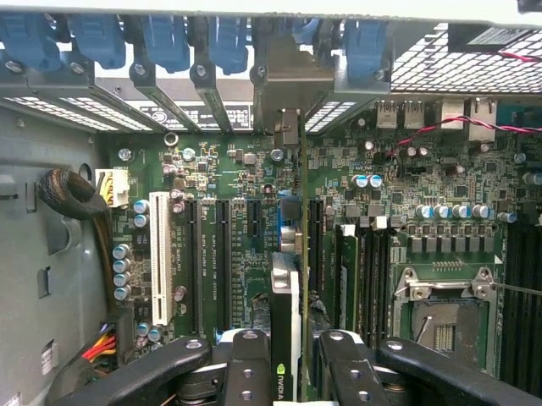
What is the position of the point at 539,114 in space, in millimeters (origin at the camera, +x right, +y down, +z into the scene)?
(179, -62, 219)

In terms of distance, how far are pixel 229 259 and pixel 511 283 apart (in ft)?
0.661

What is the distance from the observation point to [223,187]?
22.4cm

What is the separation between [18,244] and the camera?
0.145m

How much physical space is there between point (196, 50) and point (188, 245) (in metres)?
0.141

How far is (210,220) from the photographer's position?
22.5 cm

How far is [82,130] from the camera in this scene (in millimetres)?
196

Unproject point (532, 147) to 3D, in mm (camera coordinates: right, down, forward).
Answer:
(184, -42, 232)

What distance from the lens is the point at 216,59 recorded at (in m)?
0.103

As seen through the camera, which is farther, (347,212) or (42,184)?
(347,212)

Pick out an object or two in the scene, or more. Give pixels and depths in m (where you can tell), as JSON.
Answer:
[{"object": "graphics card", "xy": [285, 283]}, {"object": "motherboard", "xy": [229, 178], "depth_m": 0.223}]

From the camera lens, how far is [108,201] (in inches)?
7.61

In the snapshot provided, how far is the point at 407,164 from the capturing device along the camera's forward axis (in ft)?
0.743

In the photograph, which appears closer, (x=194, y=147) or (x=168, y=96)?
(x=168, y=96)

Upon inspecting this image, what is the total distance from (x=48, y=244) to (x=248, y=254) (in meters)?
0.115

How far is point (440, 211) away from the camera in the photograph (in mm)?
225

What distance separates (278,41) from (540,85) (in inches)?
6.32

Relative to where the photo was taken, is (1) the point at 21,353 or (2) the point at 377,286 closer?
(1) the point at 21,353
